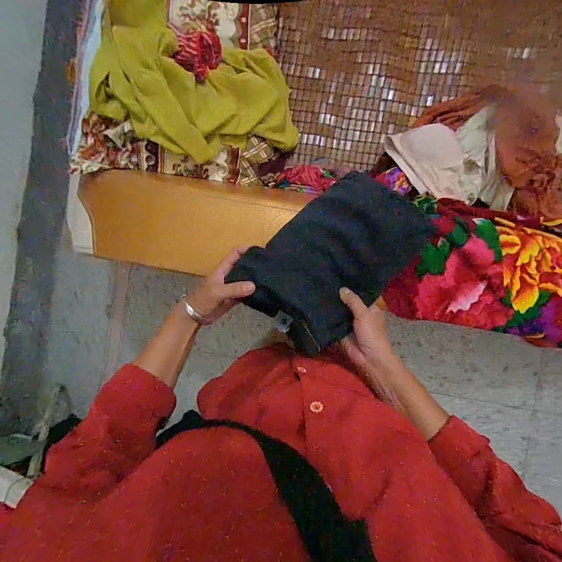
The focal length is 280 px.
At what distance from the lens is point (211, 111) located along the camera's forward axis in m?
0.58

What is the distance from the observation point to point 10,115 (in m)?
1.06

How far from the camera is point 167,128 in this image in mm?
554

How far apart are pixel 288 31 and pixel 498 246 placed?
0.76m

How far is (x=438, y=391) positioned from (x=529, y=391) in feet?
1.22

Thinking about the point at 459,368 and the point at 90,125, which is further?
the point at 459,368

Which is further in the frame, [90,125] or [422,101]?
[422,101]

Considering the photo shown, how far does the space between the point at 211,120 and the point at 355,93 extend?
41.6 centimetres

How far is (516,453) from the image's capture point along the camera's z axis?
1057 millimetres

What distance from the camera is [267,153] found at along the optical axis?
2.175 ft

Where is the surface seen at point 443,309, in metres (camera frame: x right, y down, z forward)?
(0.258, 0.046, 0.444)

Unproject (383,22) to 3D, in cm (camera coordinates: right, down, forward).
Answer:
(26.7, -67.6, 72.6)

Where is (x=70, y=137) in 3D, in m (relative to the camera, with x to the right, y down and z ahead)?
(-0.536, -0.365, 0.708)

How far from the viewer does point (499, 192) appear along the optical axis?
0.64m

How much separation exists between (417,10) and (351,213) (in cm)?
66.8

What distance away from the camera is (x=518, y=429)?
3.773ft

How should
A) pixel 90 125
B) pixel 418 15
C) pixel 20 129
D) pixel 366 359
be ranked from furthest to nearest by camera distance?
pixel 20 129
pixel 418 15
pixel 90 125
pixel 366 359

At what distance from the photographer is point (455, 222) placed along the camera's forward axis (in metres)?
0.43

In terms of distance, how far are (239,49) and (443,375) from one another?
1.27 metres

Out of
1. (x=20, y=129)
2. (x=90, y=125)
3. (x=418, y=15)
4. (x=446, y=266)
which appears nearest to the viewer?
(x=446, y=266)

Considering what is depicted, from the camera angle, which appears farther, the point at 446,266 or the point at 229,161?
the point at 229,161

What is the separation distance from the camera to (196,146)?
0.59 m

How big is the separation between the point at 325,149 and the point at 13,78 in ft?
4.05
